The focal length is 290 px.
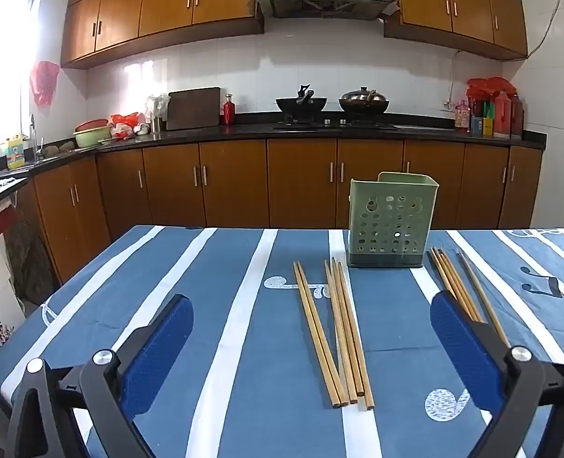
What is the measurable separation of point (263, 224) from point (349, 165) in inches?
23.31

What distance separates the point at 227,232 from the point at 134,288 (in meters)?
0.24

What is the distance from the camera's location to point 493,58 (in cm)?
155.0

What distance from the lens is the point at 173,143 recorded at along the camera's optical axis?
4.865ft

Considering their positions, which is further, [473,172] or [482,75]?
[482,75]

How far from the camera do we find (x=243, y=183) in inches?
61.38

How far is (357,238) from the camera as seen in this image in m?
0.43

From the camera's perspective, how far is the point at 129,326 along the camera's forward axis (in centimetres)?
31.8

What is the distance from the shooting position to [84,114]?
6.353ft

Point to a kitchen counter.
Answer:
(428, 130)

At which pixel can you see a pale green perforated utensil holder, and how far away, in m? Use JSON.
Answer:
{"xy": [391, 220], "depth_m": 0.405}

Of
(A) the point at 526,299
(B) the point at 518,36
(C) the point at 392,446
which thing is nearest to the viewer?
(C) the point at 392,446

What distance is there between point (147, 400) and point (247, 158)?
1.50 m

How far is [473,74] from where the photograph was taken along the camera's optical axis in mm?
1672

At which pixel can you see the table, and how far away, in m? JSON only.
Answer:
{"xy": [174, 264], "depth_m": 0.465}

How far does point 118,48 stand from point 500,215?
2.97m

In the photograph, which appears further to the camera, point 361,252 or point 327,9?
point 327,9

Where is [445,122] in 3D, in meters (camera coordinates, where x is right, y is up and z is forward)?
(1.257, 0.827, 1.845)

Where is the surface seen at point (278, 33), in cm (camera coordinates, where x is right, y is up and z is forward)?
(-5.7, 138.6, 169.8)

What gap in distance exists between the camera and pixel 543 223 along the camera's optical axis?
140.6cm
